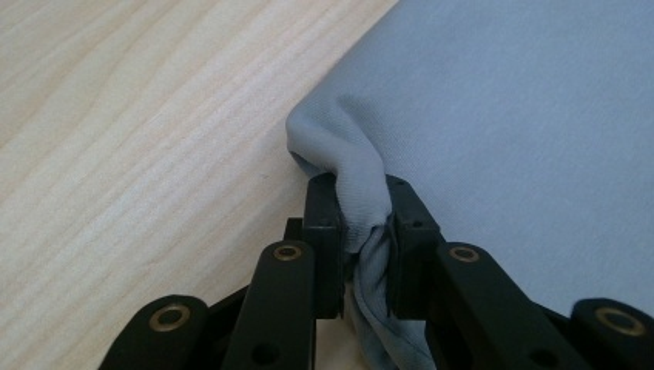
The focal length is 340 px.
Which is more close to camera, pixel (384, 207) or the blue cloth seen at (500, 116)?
Pixel (384, 207).
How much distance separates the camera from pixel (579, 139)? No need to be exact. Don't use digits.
Four inches.
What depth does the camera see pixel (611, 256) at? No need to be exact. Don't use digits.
Four inches.
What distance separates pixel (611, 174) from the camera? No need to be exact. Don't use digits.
Four inches.
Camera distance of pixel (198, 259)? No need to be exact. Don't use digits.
Four inches.
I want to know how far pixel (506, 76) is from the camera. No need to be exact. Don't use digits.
Five inches.
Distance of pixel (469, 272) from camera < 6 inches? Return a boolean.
True
